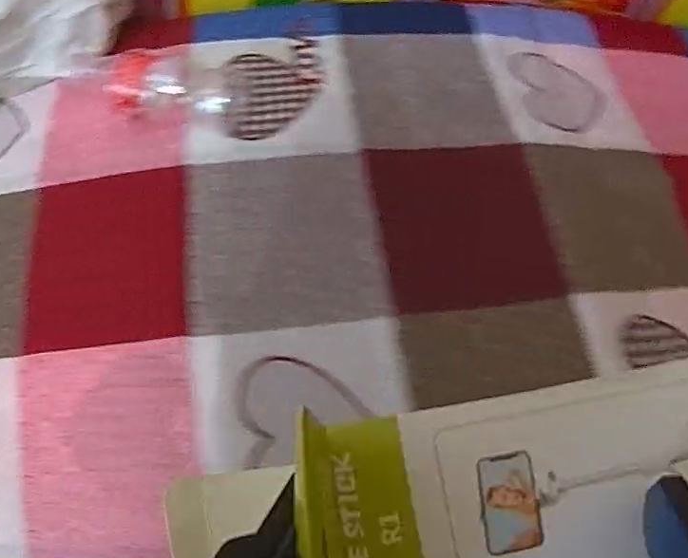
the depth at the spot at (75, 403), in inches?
roughly 7.8 inches

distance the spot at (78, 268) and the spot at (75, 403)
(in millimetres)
roughly 56 millimetres

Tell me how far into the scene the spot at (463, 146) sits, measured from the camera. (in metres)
roughly 0.257 metres

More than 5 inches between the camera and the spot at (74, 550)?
yes

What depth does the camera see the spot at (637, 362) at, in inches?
roughly 8.3 inches

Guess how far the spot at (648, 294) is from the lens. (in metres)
roughly 0.226 metres

